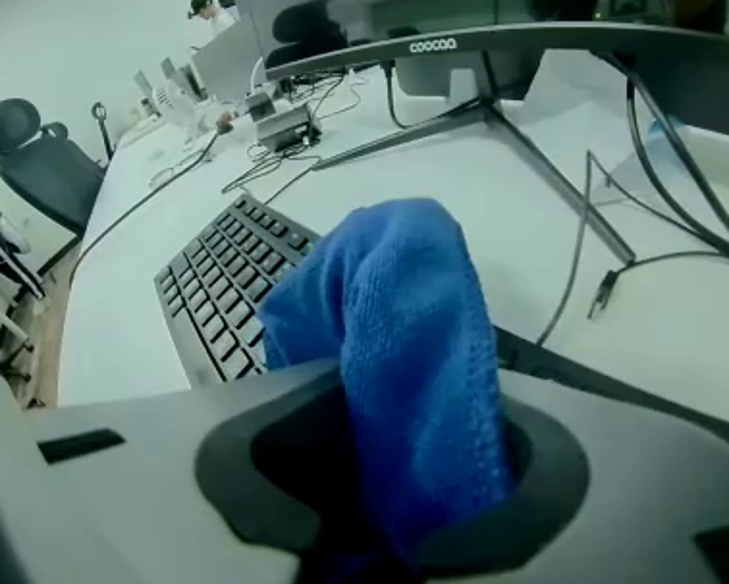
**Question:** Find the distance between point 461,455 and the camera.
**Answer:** 3 inches

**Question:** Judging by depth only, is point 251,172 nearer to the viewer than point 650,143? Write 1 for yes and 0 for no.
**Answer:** 0

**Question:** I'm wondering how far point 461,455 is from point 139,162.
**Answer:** 45 inches

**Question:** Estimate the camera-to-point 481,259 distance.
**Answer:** 7 inches

